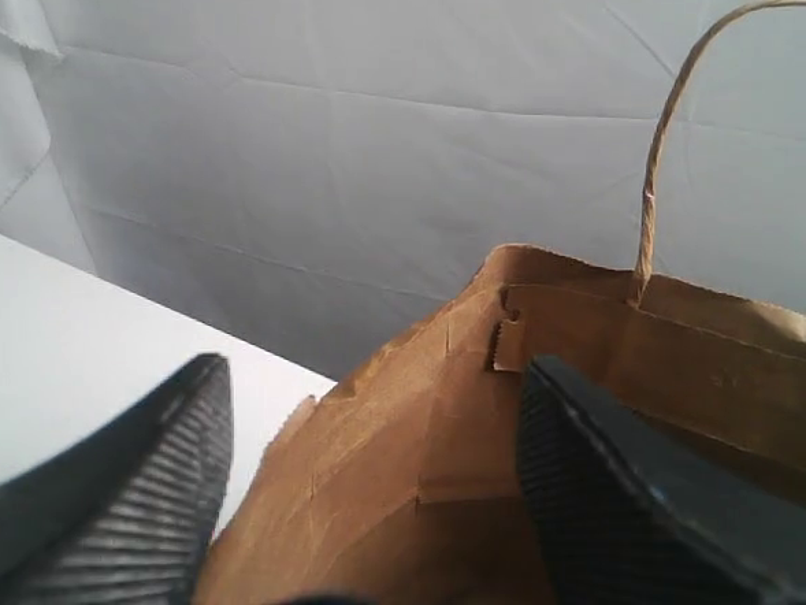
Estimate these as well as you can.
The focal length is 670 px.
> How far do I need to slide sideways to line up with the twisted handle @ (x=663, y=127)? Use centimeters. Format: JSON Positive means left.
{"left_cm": -9.9}
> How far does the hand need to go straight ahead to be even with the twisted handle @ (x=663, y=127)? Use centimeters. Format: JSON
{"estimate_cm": 12.6}
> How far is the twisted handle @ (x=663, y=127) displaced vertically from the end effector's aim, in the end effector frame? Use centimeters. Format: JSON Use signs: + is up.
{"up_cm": 3.2}
